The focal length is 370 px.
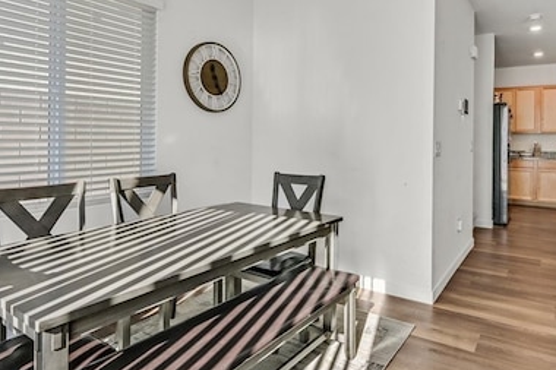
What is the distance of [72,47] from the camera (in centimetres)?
255

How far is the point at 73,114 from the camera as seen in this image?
2624 mm

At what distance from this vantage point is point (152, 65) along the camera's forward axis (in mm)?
2996

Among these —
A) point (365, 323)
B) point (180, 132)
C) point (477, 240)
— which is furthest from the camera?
point (477, 240)

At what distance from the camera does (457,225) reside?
346 cm

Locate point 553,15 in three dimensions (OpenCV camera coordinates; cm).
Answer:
(322, -197, 367)

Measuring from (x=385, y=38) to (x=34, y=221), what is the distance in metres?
2.55

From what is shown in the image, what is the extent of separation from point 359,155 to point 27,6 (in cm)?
241

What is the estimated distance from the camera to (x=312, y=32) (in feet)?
10.6

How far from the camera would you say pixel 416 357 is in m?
2.17

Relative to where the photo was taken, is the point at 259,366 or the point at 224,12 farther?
the point at 224,12

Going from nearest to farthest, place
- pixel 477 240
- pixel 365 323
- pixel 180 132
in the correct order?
pixel 365 323 → pixel 180 132 → pixel 477 240

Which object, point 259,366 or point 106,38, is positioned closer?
point 259,366

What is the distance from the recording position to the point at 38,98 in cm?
244

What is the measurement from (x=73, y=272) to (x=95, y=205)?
131 cm

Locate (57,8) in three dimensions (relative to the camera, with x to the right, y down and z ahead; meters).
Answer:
(-1.33, -1.12, 2.44)

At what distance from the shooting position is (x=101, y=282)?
145 centimetres

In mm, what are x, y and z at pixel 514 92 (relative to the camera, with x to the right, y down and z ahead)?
(4445, -1716, 6207)

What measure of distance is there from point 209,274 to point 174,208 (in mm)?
1160

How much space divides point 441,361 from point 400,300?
79cm

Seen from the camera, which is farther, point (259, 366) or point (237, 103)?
point (237, 103)

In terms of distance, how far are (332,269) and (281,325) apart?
65 cm

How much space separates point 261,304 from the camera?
6.23 ft
